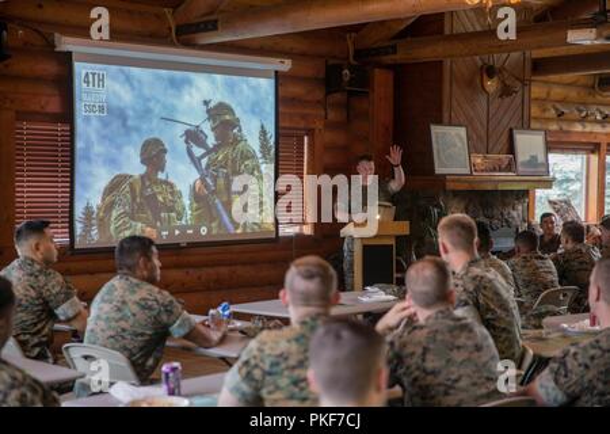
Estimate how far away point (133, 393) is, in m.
3.45
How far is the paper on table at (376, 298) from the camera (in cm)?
606.6
